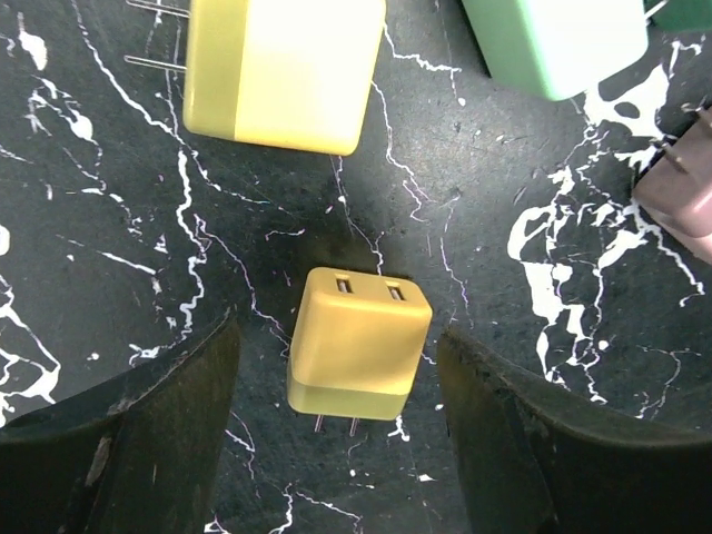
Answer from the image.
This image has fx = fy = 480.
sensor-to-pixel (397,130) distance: 15 cm
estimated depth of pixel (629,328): 20 cm
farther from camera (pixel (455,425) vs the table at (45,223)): The table at (45,223)
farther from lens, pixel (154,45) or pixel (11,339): Pixel (11,339)
